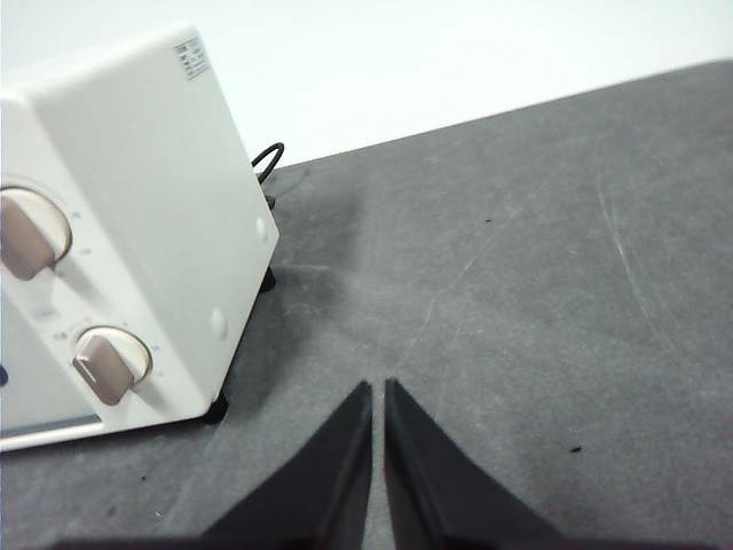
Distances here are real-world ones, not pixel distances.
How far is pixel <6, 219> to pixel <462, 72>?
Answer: About 0.575 m
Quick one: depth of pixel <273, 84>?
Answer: About 0.672 m
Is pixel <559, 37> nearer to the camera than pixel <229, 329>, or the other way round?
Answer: Pixel <229, 329>
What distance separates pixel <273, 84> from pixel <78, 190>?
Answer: About 0.505 m
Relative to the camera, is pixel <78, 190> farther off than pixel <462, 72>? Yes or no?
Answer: No
